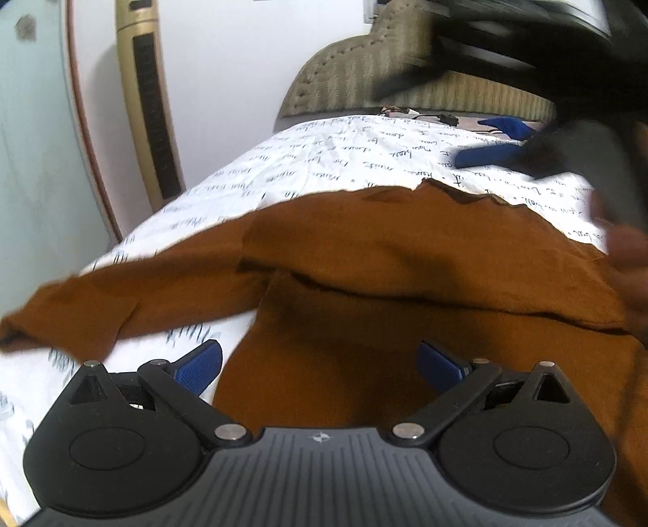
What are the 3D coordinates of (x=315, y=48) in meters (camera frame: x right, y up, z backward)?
(-0.011, 0.818, -0.911)

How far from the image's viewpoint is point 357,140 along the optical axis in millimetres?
507

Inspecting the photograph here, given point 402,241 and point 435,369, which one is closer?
point 435,369

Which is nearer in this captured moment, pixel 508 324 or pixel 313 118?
pixel 508 324

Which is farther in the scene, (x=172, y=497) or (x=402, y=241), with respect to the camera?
(x=402, y=241)

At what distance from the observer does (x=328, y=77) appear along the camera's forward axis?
95.6 cm

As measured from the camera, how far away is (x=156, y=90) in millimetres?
641

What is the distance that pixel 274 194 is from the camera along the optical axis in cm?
33.3

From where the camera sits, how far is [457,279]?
229mm

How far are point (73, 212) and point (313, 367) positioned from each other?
912mm

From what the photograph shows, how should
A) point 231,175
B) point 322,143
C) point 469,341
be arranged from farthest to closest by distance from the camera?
1. point 322,143
2. point 231,175
3. point 469,341

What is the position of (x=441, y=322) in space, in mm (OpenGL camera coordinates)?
(87, -36, -203)

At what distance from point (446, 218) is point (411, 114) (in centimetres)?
93.2

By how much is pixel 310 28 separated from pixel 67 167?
947 millimetres

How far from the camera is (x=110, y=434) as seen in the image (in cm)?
5.0

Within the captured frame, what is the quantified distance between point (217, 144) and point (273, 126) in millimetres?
221

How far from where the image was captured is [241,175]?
0.438 metres

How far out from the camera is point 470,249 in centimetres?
25.9

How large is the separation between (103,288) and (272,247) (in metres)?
0.148

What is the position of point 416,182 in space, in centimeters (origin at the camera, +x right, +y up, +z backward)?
(13.0, 11.9, -38.3)

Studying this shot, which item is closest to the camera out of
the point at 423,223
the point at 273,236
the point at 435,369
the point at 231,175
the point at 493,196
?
the point at 435,369

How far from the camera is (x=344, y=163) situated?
41.9 cm

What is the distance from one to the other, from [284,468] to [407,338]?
0.523ft
